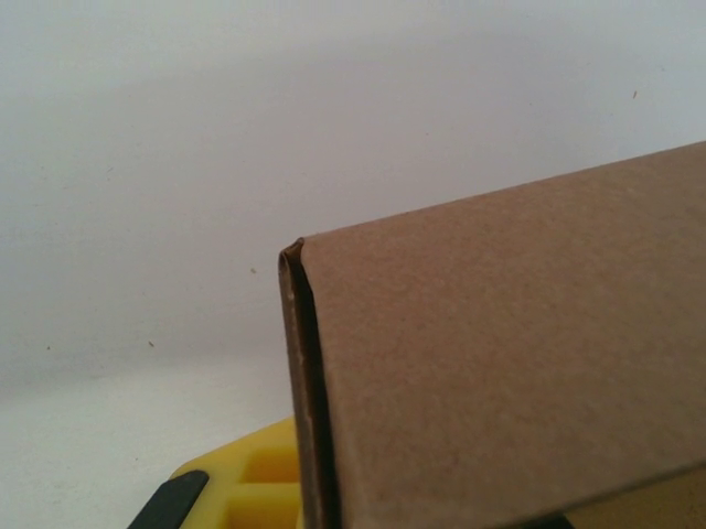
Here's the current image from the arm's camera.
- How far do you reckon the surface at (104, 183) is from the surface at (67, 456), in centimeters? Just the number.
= 10.0
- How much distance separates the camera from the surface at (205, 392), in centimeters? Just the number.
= 16.4
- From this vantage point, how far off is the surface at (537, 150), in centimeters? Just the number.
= 23.6
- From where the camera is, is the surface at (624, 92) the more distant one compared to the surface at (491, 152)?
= Yes.
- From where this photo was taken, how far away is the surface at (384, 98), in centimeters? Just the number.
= 21.3
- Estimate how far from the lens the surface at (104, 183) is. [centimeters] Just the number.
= 16.8
